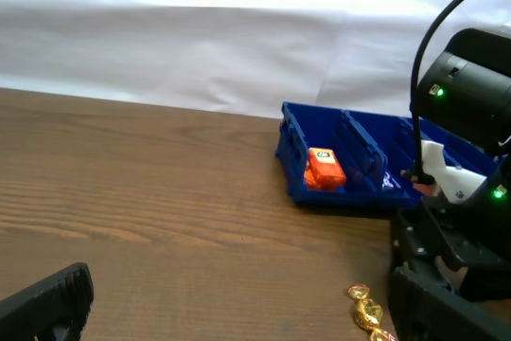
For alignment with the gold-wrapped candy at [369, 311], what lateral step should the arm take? Right by 12.1 cm.
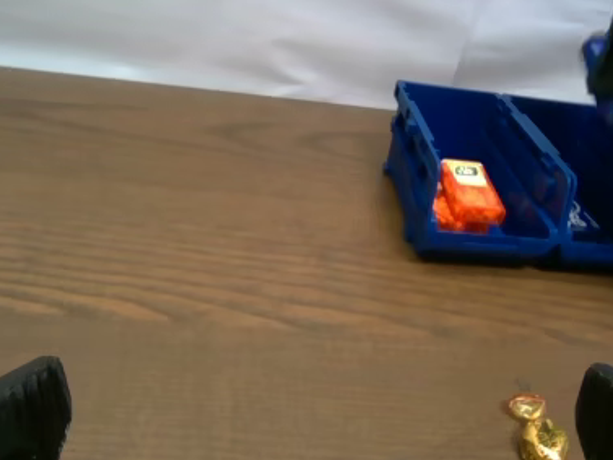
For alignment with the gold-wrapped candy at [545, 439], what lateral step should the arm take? Right by 12.1 cm.
